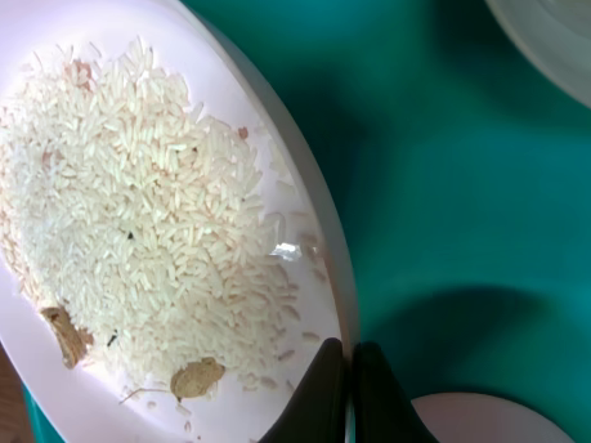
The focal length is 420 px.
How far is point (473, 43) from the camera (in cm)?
13.0
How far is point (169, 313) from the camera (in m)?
0.129
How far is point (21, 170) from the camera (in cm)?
13.3
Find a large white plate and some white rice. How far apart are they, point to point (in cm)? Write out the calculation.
Large white plate: pixel (19, 16), depth ≈ 11.4 cm
White rice: pixel (137, 245), depth ≈ 12.6 cm
Difference across the image ≈ 6.9 cm
Depth difference = 12.6 − 11.4 = 1.2 cm
Distance = √(difference across the image² + depth difference²) = √(6.9² + 1.2²) = 7.0 cm
